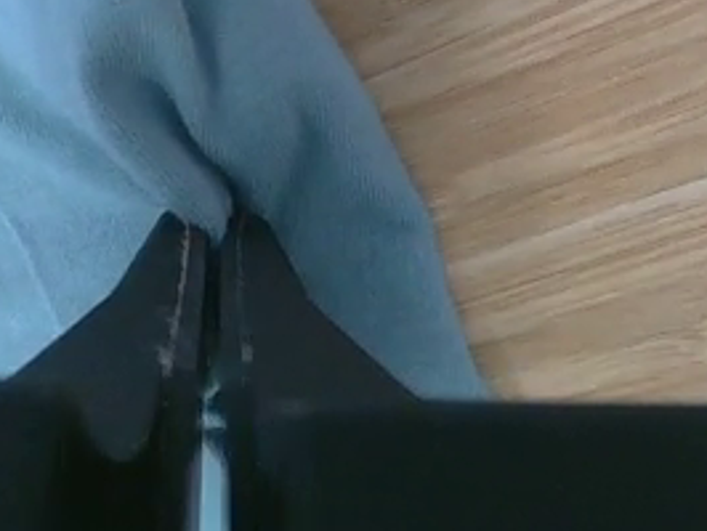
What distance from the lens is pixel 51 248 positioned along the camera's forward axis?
0.15 metres

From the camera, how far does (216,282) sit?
4.69 inches

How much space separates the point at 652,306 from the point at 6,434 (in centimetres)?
11.4

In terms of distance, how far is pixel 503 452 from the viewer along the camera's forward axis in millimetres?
36

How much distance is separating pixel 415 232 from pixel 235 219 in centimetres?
2.4

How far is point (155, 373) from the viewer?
0.295ft

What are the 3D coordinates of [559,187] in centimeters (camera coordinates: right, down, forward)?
(2.6, -1.0, 13.7)

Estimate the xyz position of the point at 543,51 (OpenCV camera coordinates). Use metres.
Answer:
(0.024, -0.027, 0.132)

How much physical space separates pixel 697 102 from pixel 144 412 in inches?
3.19

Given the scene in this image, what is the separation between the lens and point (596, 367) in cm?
14.3

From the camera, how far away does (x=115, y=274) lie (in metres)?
0.15

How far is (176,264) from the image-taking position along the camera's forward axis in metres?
0.12

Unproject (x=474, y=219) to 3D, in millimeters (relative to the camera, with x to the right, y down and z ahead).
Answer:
(16, -7, 141)

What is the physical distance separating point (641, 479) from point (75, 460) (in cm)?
2.0

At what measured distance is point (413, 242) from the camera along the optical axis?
0.14 m

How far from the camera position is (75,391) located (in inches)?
3.33
